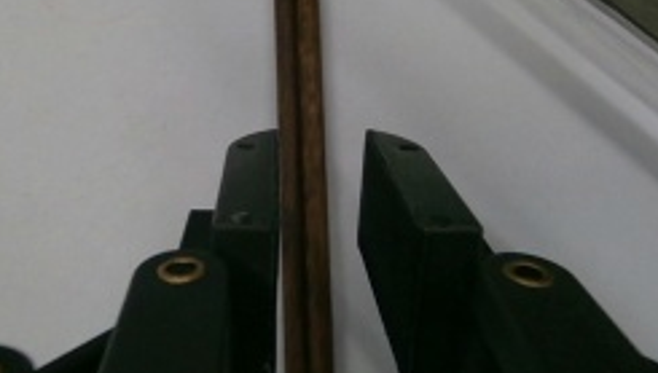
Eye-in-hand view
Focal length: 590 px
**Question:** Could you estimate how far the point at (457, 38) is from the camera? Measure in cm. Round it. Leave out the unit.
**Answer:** 16

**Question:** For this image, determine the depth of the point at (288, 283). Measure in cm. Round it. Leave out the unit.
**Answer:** 12

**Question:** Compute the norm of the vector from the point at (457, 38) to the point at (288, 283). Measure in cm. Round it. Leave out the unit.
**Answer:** 8

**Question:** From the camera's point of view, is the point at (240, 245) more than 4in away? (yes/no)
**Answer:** no

